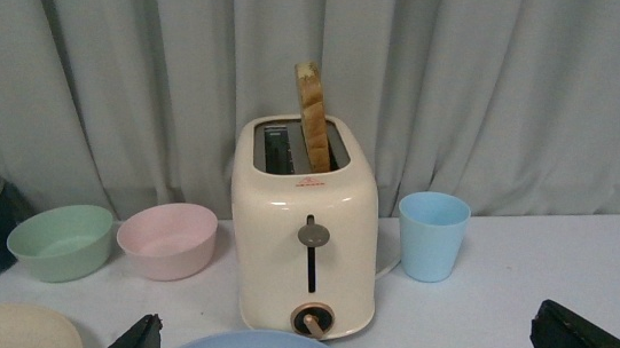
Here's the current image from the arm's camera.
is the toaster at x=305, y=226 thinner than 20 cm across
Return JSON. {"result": true}
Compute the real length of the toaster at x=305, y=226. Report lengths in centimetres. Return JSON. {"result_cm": 18.5}
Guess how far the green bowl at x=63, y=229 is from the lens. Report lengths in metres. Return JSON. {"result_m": 0.585}
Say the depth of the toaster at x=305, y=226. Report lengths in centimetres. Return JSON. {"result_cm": 36.1}
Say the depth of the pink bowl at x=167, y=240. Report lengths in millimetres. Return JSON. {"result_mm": 589}
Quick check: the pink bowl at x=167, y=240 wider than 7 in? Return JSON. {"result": false}
